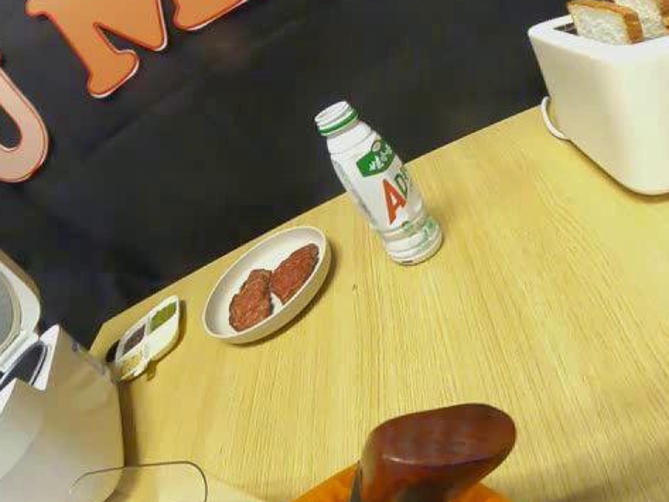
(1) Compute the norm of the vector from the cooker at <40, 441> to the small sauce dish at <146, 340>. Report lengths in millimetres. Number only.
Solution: 363
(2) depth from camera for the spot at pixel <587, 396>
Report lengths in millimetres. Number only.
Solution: 246
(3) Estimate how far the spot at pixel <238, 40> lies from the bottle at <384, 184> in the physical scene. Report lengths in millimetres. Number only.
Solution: 426
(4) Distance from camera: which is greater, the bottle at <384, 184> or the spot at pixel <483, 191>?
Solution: spot at pixel <483, 191>
